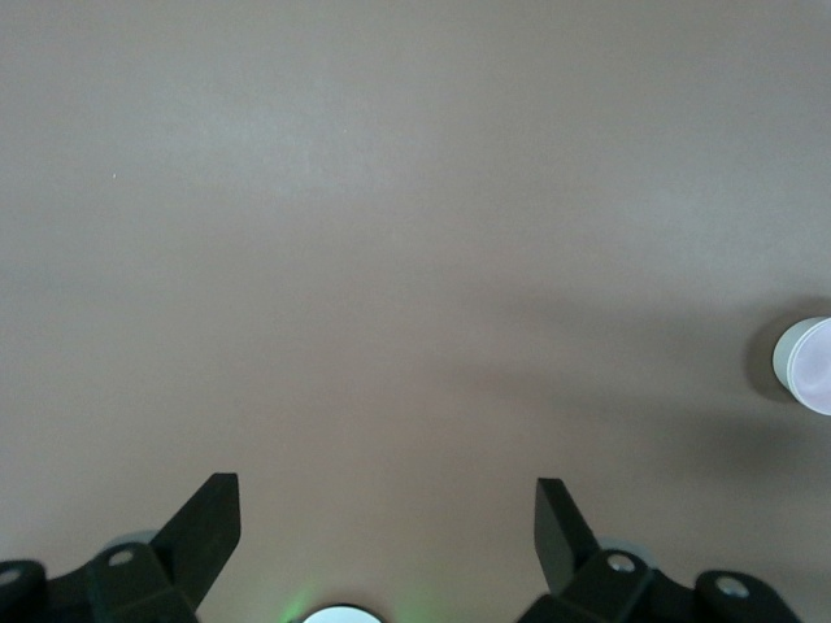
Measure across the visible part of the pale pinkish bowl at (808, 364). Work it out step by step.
Actual span ≈ 9.9 cm
Opposite edges: (801, 321), (801, 404)
Apparent span = 404 - 321 = 83 px
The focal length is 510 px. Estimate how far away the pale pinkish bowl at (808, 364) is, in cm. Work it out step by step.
Distance from the camera = focal length · actual span / apparent span = 510 · 9.9 / 83 = 60.8 cm
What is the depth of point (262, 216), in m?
0.61
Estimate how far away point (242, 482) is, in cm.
67.5
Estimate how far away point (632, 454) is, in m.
0.65
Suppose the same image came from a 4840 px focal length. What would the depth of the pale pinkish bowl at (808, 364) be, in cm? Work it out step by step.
Distance from the camera = focal length · actual span / apparent span = 4840 · 9.9 / 83 = 577.3 cm
